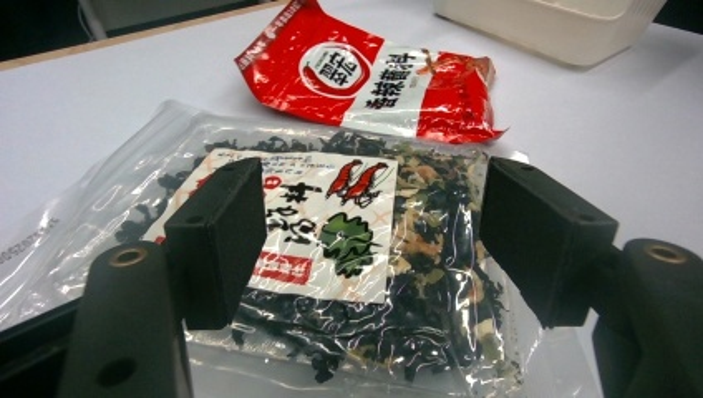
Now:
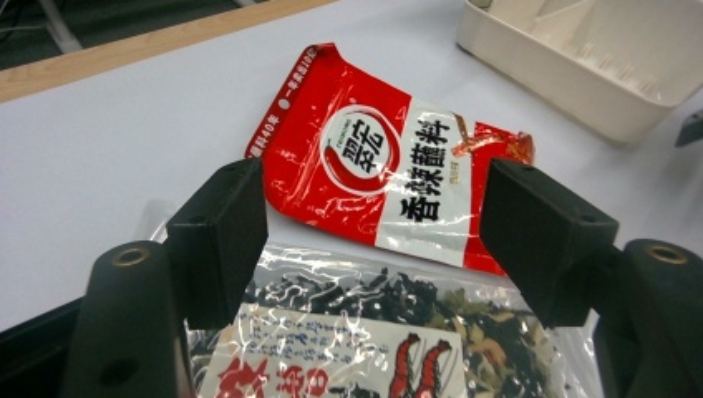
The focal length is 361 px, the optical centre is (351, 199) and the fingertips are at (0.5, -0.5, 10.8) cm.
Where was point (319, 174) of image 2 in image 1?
[297, 82]
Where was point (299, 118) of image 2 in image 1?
[283, 45]
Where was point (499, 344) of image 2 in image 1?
[433, 168]
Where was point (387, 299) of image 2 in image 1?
[340, 145]
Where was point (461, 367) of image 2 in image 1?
[395, 177]
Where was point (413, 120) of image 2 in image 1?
[384, 54]
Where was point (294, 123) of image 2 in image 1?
[278, 48]
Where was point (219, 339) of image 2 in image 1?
[201, 164]
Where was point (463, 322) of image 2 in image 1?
[403, 157]
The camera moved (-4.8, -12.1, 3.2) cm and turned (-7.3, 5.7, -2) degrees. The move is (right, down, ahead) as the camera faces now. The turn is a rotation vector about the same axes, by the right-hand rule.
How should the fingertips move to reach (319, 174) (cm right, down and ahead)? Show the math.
Same point in image 1: (297, 82)
Lens distortion: small
Corrected for the turn = (297, 82) rotated by (7.3, -5.7, 2) degrees = (261, 23)
Shift in y = 23 - 174 = -151 px
Pixels from centre = 23 - 199 = -176 px
Depth = (focal length * move down - pixels from centre * move ahead) / shift = (361 * (-12.1) - (-176) * 3.2) / (-151) = (-4368.1 - (-563.2)) / (-151) = -3804.9 / (-151) = 25.2 cm
Right of the camera = (x - centre x) * depth / focal length = (319 - 351) * 25.2 / 361 = -2.2 cm
Down from the camera = (y - centre y) * depth / focal length = (174 - 199) * 25.2 / 361 = -1.7 cm
Offset = (right, down, depth) - fingertips = (-2.2, -1.7, 25.2) - (0.5, -0.5, 10.8) = (-2.7, -1.2, 14.4) cm
Between the fingers? no
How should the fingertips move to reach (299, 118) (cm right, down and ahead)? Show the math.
Same point in image 1: (283, 45)
Lens distortion: small
Corrected for the turn = (283, 45) rotated by (7.3, -5.7, 2) degrees = (246, -21)
Shift in y = -21 - 118 = -139 px
Pixels from centre = -21 - 199 = -220 px
Depth = (focal length * move down - pixels from centre * move ahead) / shift = (361 * (-12.1) - (-220) * 3.2) / (-139) = (-4368.1 - (-704)) / (-139) = -3664.1 / (-139) = 26.4 cm
Right of the camera = (x - centre x) * depth / focal length = (299 - 351) * 26.4 / 361 = -3.8 cm
Down from the camera = (y - centre y) * depth / focal length = (118 - 199) * 26.4 / 361 = -5.9 cm
Offset = (right, down, depth) - fingertips = (-3.8, -5.9, 26.4) - (0.5, -0.5, 10.8) = (-4.3, -5.4, 15.6) cm
Between the fingers? no
